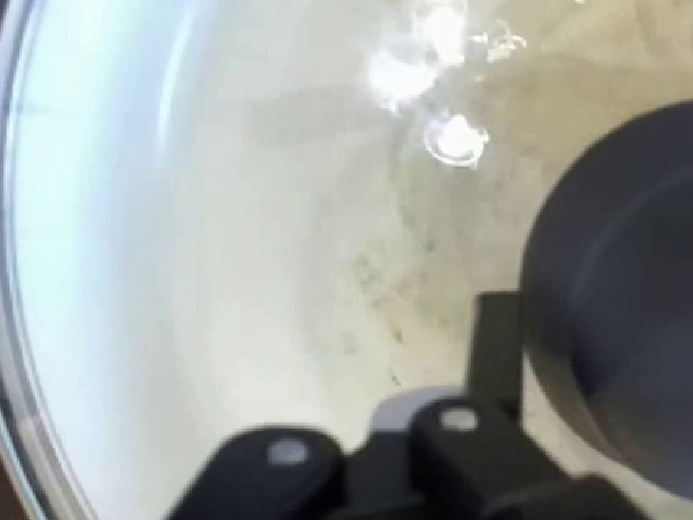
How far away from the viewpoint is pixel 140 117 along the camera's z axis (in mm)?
237

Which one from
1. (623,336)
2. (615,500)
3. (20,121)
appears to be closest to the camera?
(615,500)

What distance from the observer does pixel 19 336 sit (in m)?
0.223

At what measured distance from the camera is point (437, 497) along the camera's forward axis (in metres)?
0.113

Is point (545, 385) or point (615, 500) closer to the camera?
point (615, 500)

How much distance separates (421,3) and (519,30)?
0.024 meters

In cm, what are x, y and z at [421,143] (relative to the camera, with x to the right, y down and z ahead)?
(1.8, -2.8, 25.6)

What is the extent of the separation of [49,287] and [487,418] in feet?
0.427

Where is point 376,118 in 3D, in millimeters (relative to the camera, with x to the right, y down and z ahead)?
(8, -34, 255)

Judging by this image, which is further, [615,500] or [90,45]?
[90,45]

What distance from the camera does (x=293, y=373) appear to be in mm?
265

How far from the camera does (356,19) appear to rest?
0.247m

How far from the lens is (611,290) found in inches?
6.14

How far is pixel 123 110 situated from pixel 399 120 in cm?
6.2

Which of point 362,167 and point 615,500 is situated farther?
point 362,167

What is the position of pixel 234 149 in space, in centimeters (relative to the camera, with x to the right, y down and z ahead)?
(-2.5, -2.5, 25.0)

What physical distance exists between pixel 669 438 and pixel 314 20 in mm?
132

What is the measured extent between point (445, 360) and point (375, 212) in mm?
41

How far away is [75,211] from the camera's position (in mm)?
232

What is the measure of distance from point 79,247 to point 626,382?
0.410 ft

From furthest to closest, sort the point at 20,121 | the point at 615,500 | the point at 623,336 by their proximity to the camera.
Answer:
the point at 20,121, the point at 623,336, the point at 615,500

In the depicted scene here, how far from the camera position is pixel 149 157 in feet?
0.792

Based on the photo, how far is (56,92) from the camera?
221 mm
